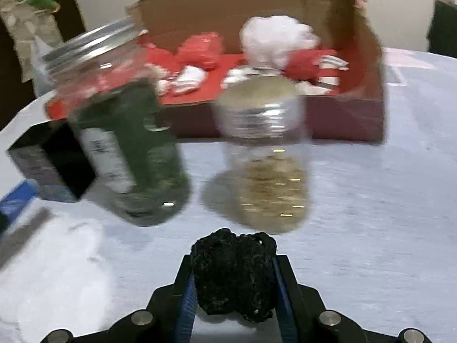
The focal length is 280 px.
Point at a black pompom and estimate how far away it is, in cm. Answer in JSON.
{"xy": [231, 267], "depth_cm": 10.3}
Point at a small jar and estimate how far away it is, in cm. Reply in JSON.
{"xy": [259, 113], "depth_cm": 11.4}
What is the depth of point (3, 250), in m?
0.20
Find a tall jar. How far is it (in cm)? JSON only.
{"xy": [101, 76], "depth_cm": 12.1}
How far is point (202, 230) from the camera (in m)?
0.17
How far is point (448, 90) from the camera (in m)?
0.24
